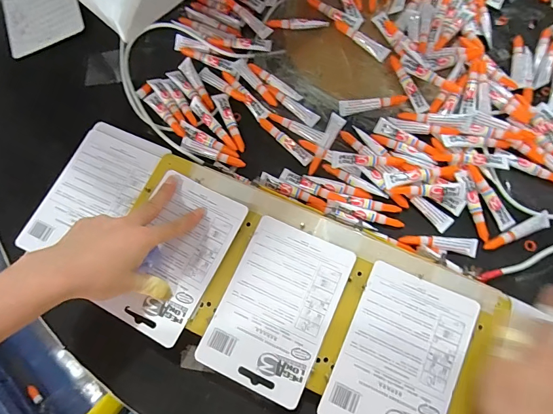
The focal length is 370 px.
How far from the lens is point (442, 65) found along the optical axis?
0.499 metres

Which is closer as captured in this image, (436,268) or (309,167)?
(436,268)

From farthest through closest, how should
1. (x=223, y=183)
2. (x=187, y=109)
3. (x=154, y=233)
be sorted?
(x=187, y=109) > (x=223, y=183) > (x=154, y=233)

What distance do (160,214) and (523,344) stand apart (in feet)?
1.260

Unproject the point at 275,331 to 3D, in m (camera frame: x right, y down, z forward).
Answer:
(-0.001, 0.127, 0.376)

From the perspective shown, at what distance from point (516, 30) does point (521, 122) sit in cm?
16.2

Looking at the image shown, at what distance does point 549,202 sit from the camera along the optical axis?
45.6 cm

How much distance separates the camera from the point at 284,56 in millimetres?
523

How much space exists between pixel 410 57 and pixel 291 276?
0.339m

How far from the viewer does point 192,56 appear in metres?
0.524

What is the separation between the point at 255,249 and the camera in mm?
403

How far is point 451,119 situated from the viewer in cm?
47.1

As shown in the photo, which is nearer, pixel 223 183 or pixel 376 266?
pixel 376 266

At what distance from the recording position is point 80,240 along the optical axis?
12.82 inches

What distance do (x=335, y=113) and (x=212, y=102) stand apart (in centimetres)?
16.5

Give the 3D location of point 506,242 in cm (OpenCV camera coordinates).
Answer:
(26.8, 4.1, 43.0)

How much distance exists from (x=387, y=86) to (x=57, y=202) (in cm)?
44.9

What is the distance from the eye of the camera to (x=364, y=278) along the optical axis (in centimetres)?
39.0

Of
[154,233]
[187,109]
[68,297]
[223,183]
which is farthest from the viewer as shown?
[187,109]

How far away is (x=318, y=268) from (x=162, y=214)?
18.2cm

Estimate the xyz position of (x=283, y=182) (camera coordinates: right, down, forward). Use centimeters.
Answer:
(0.9, -3.1, 45.9)

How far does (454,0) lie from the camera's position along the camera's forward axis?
1.732 feet

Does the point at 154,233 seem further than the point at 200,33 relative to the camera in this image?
No
